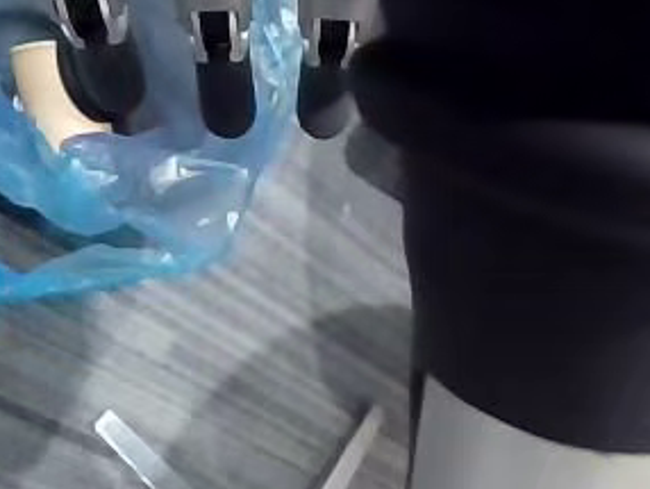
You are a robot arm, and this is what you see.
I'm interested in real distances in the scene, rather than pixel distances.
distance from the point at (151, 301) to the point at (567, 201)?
24.5 in
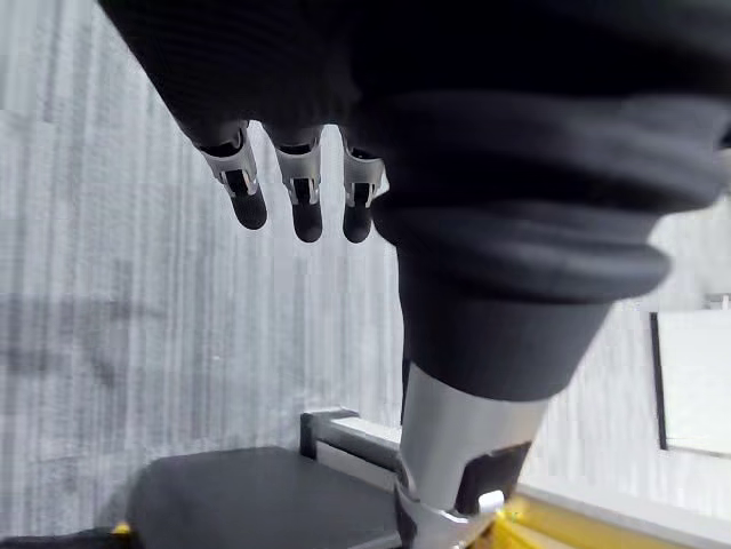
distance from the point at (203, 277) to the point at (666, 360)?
68.5 in
